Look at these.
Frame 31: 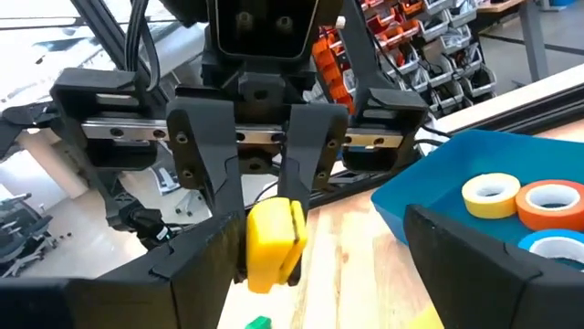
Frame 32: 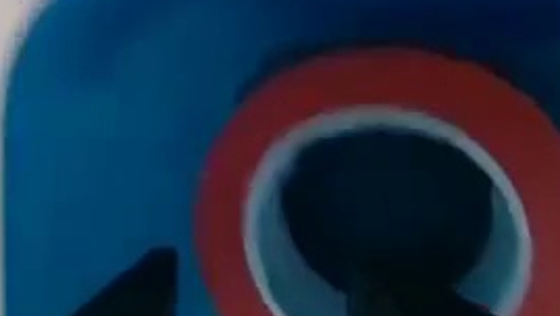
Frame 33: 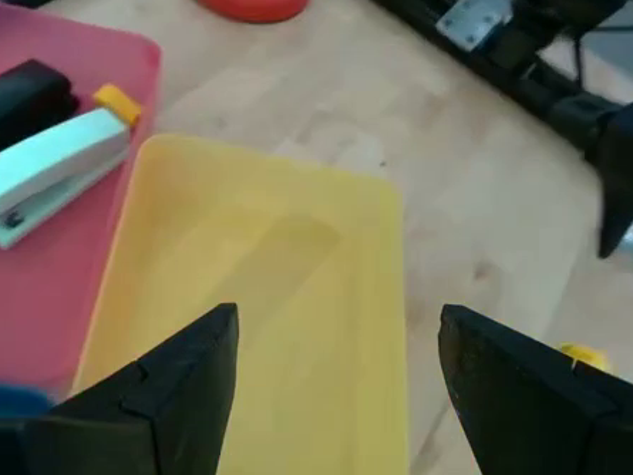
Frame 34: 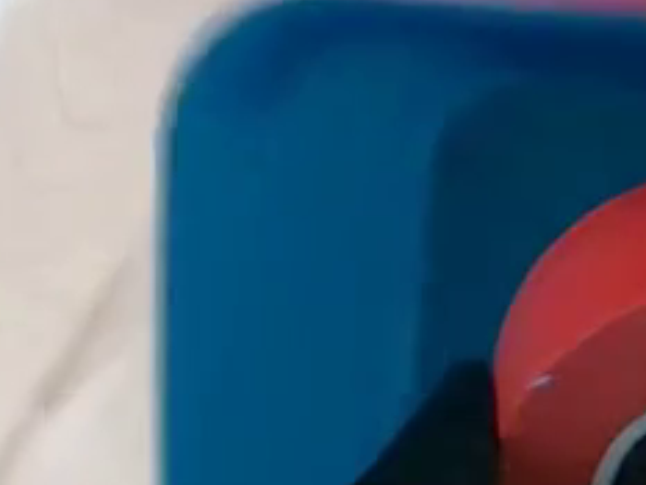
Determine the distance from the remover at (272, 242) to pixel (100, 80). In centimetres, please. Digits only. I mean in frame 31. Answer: 10.7
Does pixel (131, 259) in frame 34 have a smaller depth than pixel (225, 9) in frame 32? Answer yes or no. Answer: No
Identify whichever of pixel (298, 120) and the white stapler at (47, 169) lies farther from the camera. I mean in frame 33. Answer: pixel (298, 120)
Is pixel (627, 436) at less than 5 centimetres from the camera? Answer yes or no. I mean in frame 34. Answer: No
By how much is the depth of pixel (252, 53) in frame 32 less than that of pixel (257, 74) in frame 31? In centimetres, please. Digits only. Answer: 2.1
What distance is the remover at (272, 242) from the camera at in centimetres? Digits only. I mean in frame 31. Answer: 9.4
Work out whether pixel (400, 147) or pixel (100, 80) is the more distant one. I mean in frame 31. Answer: pixel (400, 147)
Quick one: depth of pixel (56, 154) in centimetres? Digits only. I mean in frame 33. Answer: 29.6
